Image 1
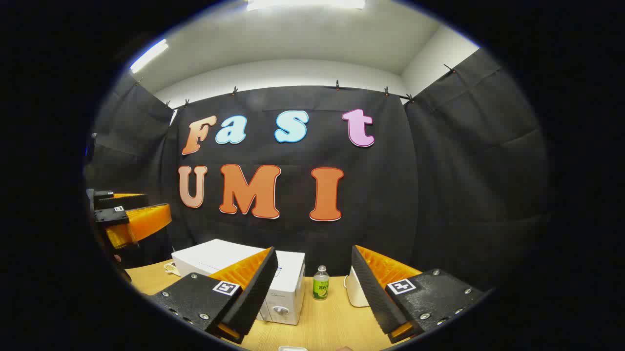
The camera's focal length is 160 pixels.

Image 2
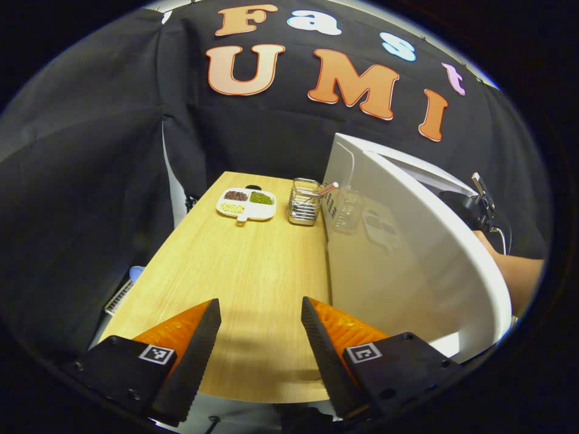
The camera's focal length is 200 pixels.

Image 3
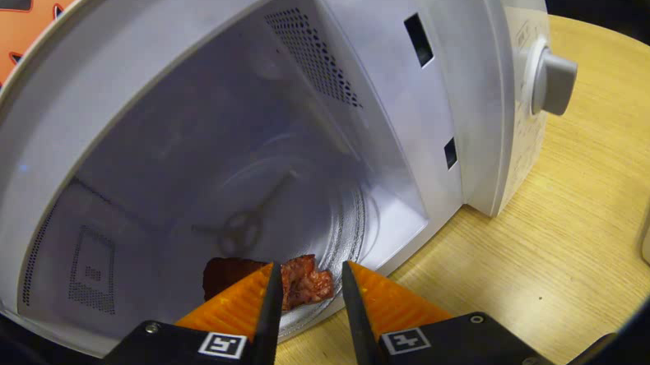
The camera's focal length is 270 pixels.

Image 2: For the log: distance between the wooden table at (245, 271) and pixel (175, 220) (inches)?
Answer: That's roughly 33.5 in.
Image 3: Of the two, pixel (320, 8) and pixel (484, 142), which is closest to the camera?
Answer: It looks like pixel (320, 8) is nearer.
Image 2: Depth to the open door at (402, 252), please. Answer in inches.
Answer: 6.7 in from the camera.
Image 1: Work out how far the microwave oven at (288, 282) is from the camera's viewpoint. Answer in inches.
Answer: Looks like 11.9 in.
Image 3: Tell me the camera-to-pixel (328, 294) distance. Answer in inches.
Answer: Somewhere near 6.8 in.
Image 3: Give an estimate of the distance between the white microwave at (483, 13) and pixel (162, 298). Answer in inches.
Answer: Straight line: 13.3 in.
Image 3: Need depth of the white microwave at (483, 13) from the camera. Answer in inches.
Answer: The white microwave at (483, 13) sits about 2.2 in away.
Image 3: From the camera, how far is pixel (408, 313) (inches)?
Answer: The camera is 3.6 in from pixel (408, 313).
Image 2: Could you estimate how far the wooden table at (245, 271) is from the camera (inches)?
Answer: Roughly 13.7 in.
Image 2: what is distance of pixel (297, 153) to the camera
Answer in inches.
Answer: Depth: 30.5 in.
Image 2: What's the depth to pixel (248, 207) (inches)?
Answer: Somewhere near 20.6 in.
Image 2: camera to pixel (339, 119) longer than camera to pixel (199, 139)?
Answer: No
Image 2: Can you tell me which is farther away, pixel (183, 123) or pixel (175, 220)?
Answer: I'd go with pixel (175, 220).
